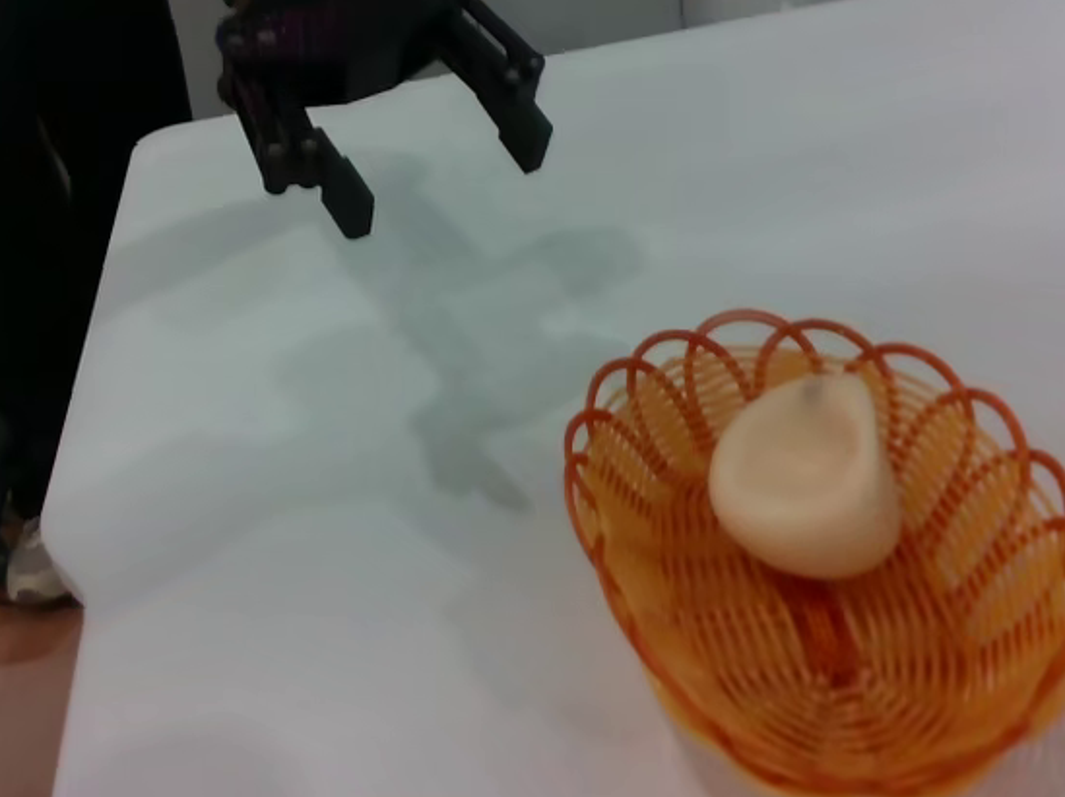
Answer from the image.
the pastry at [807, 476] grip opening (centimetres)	5.4
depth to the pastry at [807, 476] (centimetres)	35.2
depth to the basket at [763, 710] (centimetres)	33.0
